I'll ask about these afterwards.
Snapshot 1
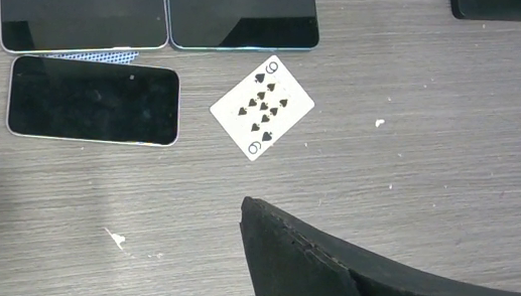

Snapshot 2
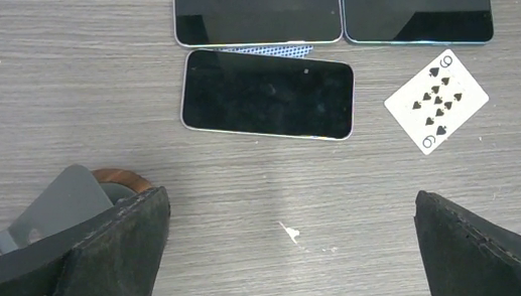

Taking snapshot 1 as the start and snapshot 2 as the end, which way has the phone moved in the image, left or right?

Right.

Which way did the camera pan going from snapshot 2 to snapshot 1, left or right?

Right.

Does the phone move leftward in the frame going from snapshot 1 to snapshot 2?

No.

